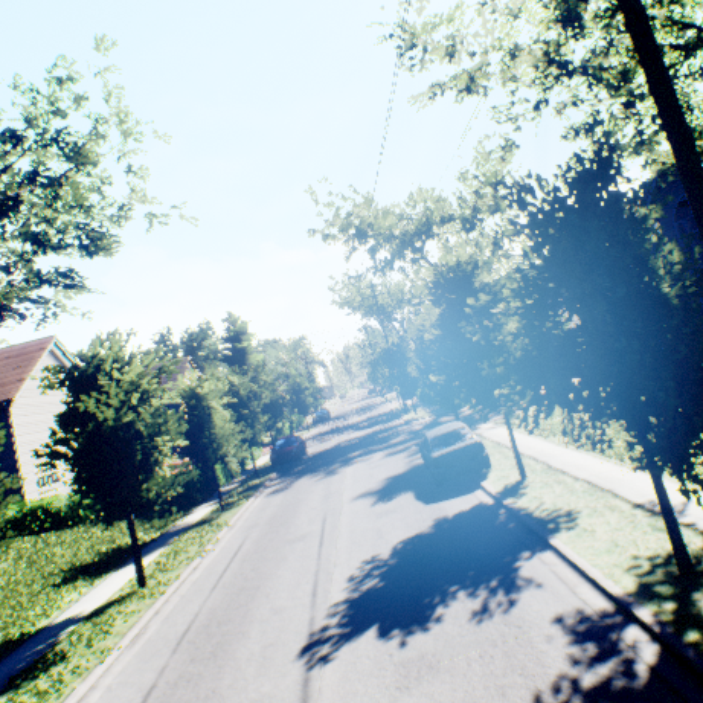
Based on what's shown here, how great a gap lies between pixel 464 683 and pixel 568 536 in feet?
13.4

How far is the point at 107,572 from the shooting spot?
17.6 meters

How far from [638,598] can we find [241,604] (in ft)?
26.5

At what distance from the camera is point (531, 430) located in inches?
280

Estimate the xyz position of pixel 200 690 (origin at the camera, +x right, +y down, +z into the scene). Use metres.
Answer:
(-2.33, 5.28, 8.34)

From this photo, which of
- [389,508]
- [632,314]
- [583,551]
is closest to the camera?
[632,314]

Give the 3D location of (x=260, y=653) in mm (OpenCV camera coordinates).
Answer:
(-1509, 5094, 8898)

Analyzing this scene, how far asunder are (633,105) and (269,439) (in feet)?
161

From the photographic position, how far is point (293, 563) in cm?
1301

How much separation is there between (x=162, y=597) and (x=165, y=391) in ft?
17.9

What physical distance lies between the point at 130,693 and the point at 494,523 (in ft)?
25.2

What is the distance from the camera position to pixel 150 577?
15.0 m

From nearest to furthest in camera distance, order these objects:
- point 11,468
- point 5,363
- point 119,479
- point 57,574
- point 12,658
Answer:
point 12,658
point 119,479
point 57,574
point 11,468
point 5,363

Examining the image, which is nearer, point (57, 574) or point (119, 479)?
point (119, 479)

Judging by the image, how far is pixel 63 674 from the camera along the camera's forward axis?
33.6 ft

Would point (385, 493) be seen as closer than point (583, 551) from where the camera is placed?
No

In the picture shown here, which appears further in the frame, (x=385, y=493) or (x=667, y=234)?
(x=667, y=234)

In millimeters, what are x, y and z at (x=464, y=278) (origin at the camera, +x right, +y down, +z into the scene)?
(3328, -2166, 13904)

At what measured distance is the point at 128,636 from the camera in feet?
36.8

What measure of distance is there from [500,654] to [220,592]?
312 inches

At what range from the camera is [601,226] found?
668 centimetres

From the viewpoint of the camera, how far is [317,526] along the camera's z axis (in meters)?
15.7

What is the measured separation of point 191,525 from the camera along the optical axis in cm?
2138
